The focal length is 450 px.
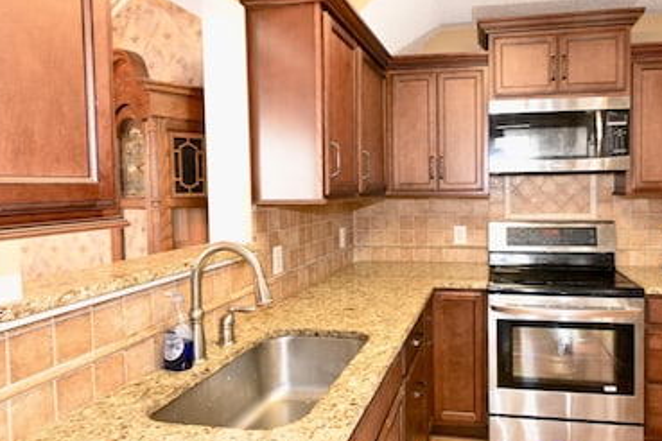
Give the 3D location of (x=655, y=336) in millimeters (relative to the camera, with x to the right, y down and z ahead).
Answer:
(1734, 622, 2143)

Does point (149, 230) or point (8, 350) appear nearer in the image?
point (8, 350)

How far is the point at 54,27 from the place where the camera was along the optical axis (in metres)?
0.83

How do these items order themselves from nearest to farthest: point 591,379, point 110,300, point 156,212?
point 110,300
point 591,379
point 156,212

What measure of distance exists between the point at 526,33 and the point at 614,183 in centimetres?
113

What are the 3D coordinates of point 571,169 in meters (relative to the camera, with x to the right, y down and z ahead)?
(1.41, -0.30, 2.40)

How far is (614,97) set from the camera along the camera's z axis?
89.7 inches

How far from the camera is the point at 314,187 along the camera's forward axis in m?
1.93

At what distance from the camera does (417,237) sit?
125 inches

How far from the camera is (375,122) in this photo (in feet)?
8.69

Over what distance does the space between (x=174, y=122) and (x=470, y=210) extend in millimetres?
1937

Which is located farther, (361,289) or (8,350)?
(361,289)

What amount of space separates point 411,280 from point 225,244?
1401mm

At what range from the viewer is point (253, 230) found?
2.04 m

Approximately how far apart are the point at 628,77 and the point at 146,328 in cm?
261

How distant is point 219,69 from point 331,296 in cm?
116

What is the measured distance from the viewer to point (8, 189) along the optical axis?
76cm

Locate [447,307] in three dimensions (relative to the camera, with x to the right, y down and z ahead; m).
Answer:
(0.69, 0.50, 2.54)

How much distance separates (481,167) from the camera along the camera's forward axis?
2695 millimetres

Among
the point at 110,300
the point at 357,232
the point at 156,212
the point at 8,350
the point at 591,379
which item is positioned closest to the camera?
the point at 8,350

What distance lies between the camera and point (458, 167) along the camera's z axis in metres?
2.75

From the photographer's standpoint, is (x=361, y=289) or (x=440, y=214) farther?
(x=440, y=214)

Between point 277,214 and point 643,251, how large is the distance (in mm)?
2344
